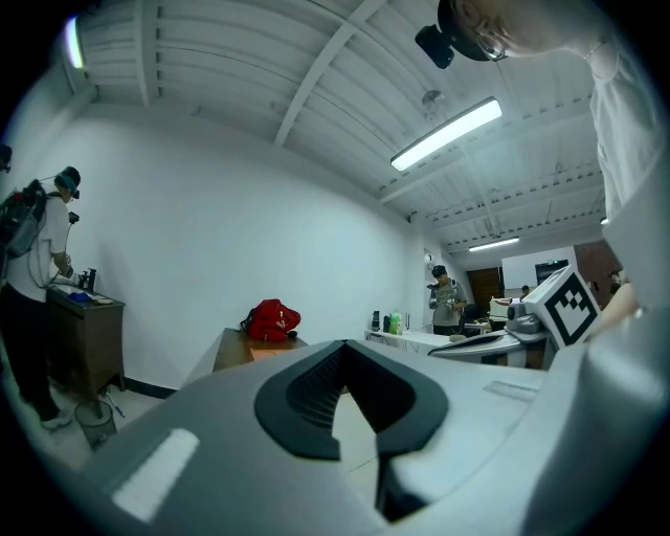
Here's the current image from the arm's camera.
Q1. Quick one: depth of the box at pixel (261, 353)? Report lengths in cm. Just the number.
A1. 59

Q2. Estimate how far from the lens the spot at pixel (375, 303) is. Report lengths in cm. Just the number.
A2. 203

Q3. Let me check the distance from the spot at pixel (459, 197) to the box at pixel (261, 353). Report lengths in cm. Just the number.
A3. 334

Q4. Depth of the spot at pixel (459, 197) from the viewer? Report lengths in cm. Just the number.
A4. 223

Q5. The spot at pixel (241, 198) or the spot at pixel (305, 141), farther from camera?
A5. spot at pixel (305, 141)

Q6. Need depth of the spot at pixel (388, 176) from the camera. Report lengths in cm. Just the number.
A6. 209

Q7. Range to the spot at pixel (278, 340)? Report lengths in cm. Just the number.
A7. 104

